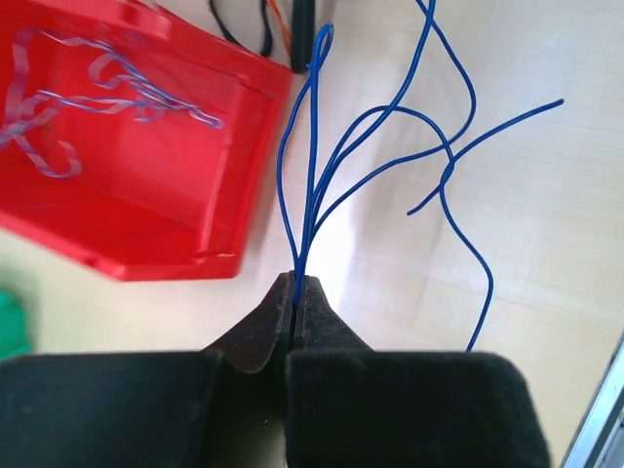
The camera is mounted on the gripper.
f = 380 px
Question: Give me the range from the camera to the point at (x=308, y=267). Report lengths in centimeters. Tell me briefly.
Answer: Roughly 24.3cm from the viewpoint.

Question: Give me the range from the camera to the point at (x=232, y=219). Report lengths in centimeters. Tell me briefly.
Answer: Roughly 21.3cm from the viewpoint.

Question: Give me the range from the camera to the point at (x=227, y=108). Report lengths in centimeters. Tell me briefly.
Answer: Roughly 23.4cm from the viewpoint.

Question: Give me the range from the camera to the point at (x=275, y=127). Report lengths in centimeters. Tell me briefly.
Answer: Roughly 21.3cm from the viewpoint.

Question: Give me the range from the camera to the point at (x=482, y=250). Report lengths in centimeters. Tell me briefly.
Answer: Roughly 21.7cm from the viewpoint.

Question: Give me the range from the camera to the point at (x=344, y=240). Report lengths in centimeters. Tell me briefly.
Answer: Roughly 23.4cm from the viewpoint.

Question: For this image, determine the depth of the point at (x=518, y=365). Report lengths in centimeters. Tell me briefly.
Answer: 22.6cm, roughly.

